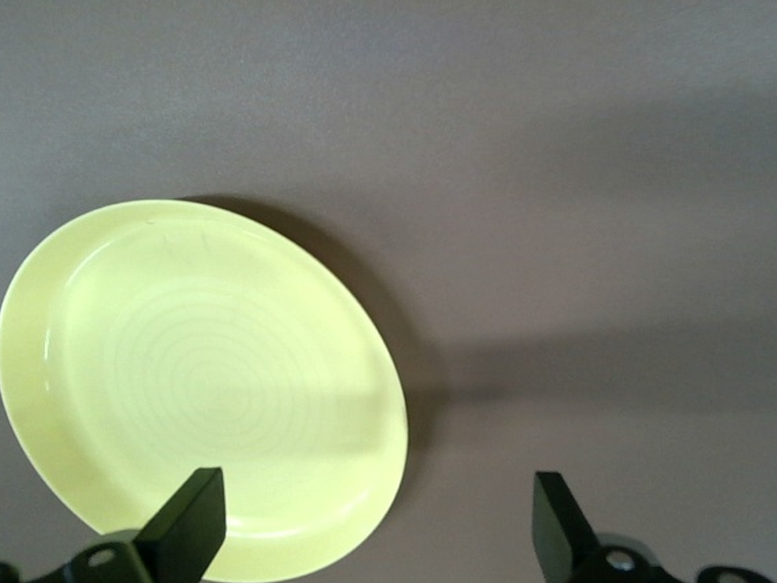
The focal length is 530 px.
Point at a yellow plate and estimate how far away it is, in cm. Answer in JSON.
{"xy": [184, 374], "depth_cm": 23.6}
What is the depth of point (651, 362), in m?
0.21
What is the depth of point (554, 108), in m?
0.18
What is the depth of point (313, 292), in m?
0.21
